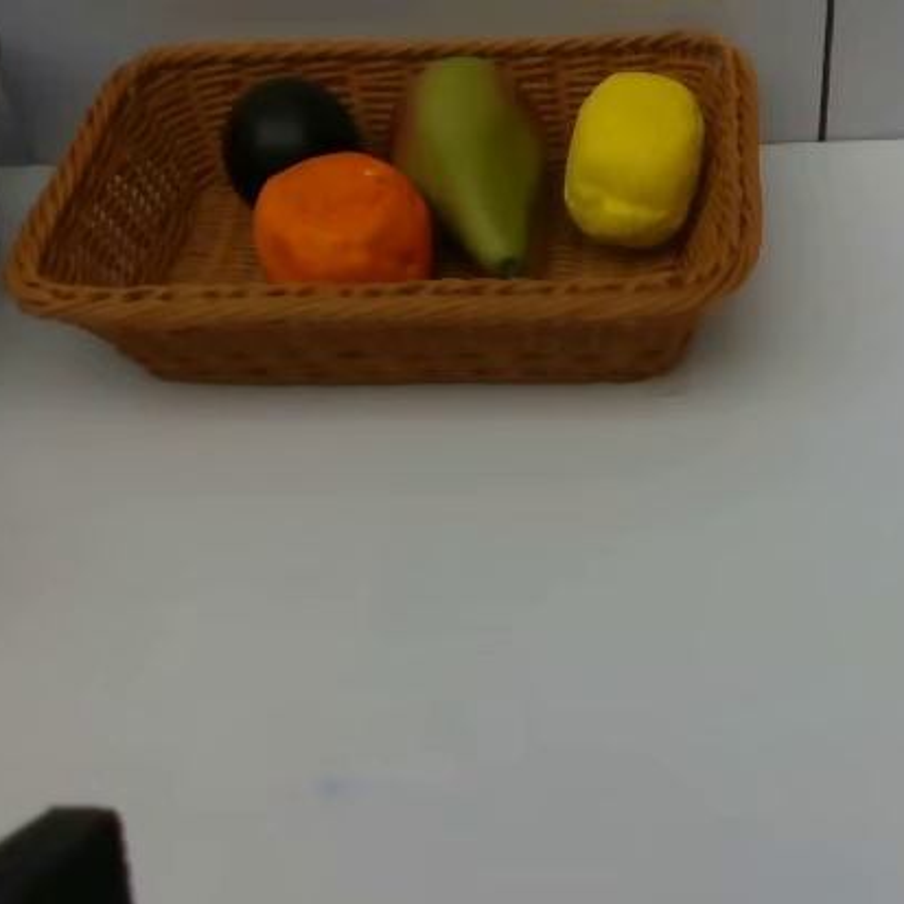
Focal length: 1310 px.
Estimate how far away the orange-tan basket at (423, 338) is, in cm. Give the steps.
Real size ≈ 29.3 cm
Edges: (25, 221), (761, 203)
Size in pixels = √((761 - 25)² + (221 - 203)²) = 736 px
Depth = focal length × real size / size in pixels = 1310 × 29.3 / 736 = 52.2 cm
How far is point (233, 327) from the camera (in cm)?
50.4
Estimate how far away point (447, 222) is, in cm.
56.7
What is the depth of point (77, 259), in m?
0.549
